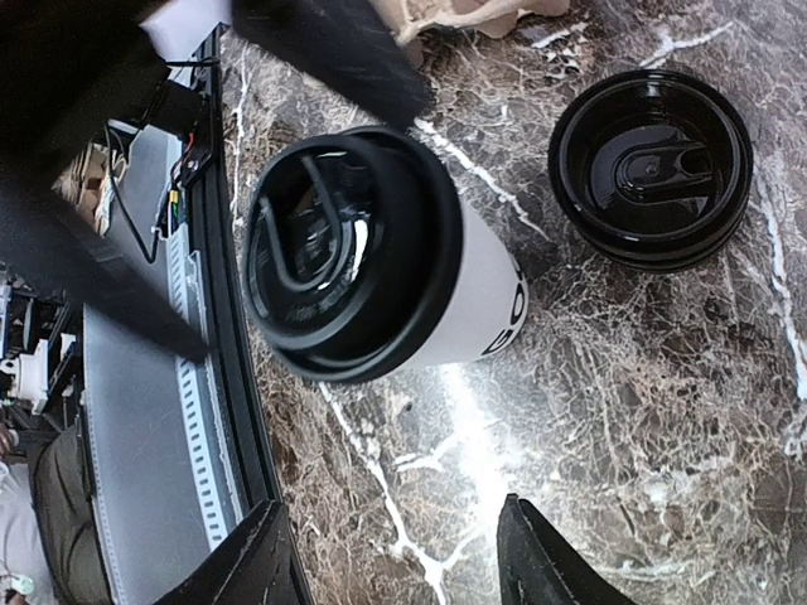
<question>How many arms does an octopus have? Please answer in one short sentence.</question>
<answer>An octopus has eight arms.</answer>
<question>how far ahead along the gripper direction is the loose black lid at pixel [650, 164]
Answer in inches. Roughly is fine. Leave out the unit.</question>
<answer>4</answer>
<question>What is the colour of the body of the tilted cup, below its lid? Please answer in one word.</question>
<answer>White</answer>
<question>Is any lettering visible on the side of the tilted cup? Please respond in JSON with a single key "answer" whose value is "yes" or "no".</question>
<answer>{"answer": "yes"}</answer>
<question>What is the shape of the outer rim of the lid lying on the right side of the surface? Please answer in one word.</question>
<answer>Round</answer>
